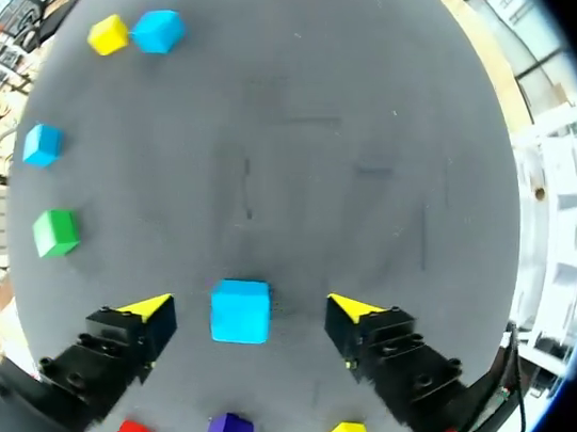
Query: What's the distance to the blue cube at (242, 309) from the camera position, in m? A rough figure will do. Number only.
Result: 0.11
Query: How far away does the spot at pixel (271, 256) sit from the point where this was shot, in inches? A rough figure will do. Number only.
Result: 6
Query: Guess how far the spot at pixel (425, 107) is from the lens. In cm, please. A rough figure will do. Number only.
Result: 16
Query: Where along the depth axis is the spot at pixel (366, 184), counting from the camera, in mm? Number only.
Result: 148
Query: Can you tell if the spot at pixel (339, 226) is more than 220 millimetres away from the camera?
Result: No
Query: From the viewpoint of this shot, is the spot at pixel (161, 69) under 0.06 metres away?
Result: No
